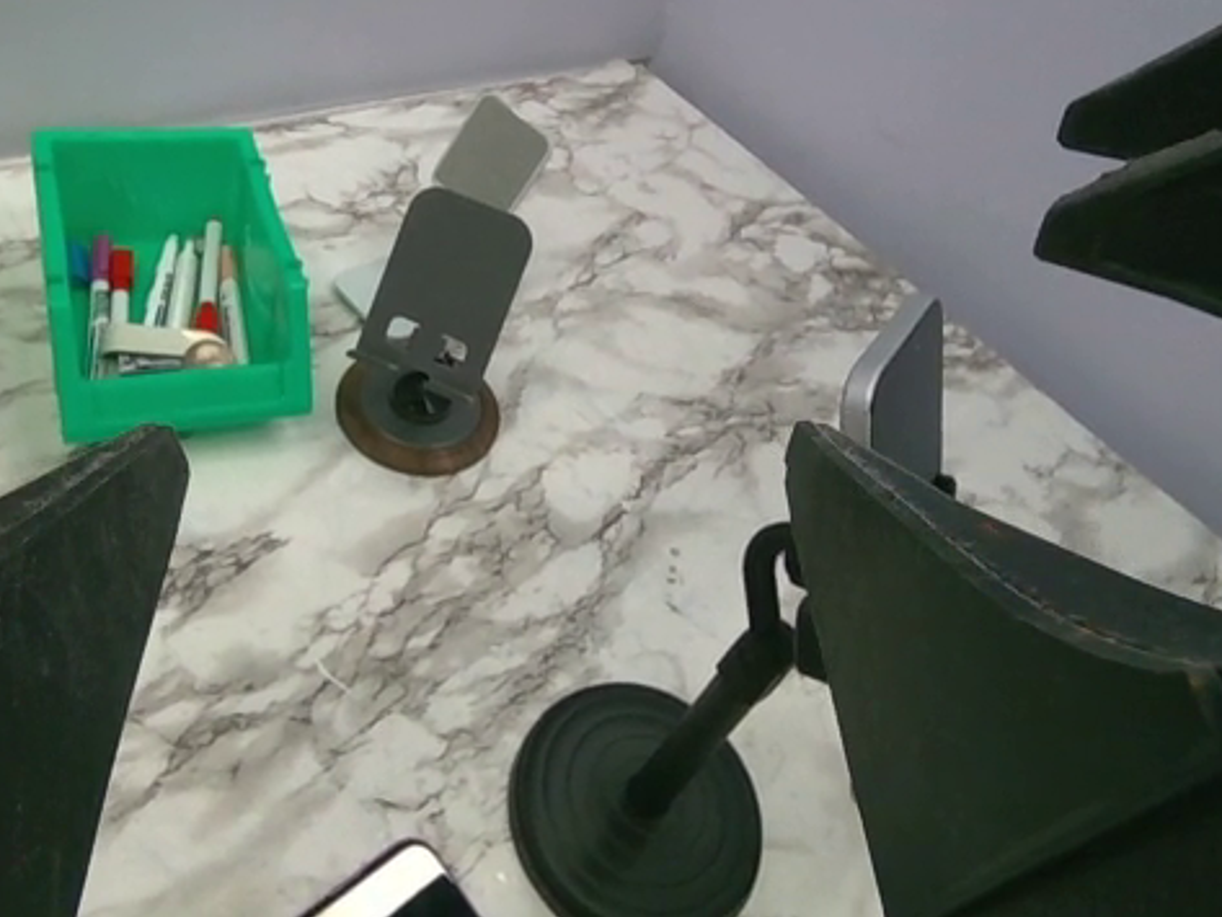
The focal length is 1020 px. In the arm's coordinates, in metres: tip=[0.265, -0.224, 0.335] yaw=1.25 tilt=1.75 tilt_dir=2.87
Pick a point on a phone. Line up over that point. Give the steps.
Phone: pixel (404, 889)
Where the gripper would land: below the picture
Gap right in the picture: about 0.036 m
Gap up in the picture: about 0.057 m
Picture right, in the arm's axes = (cos(yaw), sin(yaw)) = (cos(1.25), sin(1.25)) = (0.315, 0.949)
Picture up, in the arm's axes = (-sin(yaw), cos(yaw)) = (-0.949, 0.315)
Move = gap right * picture right + gap up * picture up = 0.036 * (0.315, 0.949) + 0.057 * (-0.949, 0.315) = (-0.043, 0.052) m
Goal = tip + move = (0.265, -0.224) + (-0.043, 0.052) = (0.222, -0.172) m
Distance to move = sqrt((-0.043)^2 + 0.052^2) = 0.067 m
Lined up already (within 0.02 m)? 0.067 >= 0.02, so no
